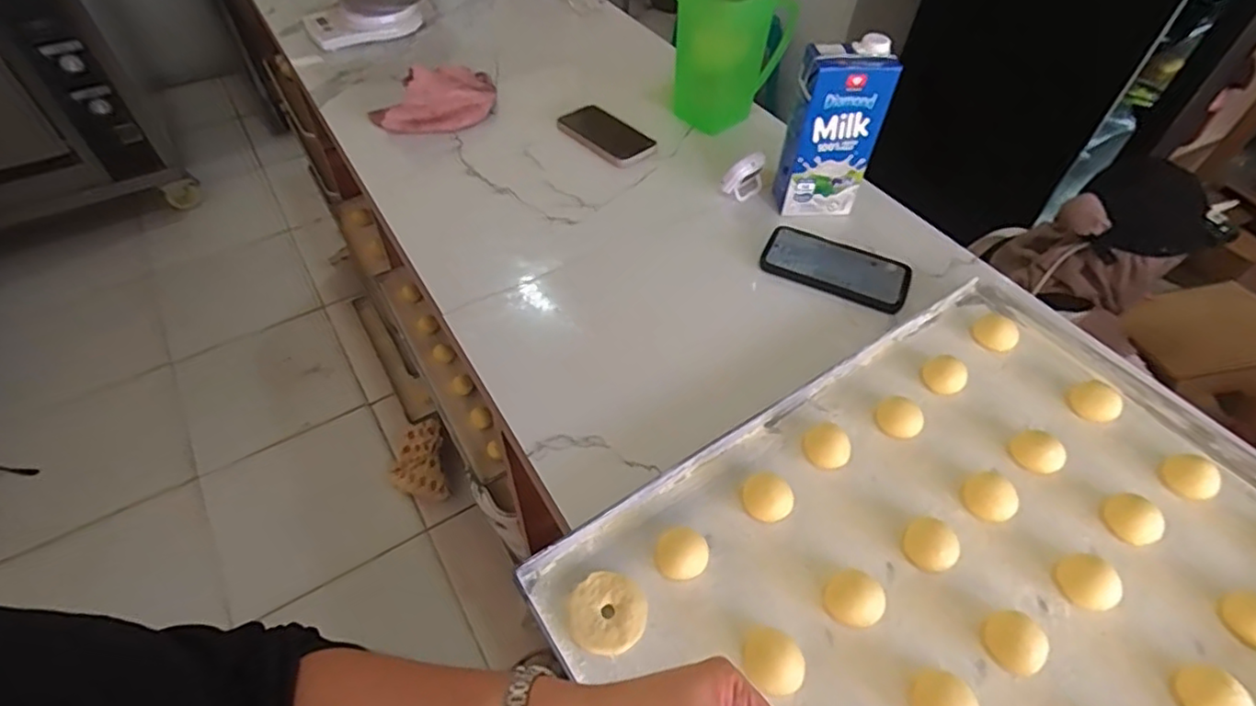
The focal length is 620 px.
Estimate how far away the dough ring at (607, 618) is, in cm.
48.1
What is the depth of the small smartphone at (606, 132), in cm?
90.3
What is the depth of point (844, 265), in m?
0.738
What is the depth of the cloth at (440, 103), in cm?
91.1
